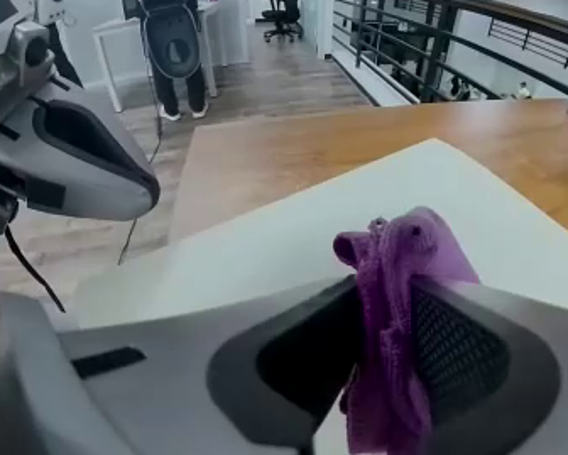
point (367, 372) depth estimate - 110 millimeters
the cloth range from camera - 102 millimeters
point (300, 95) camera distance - 2233 millimeters
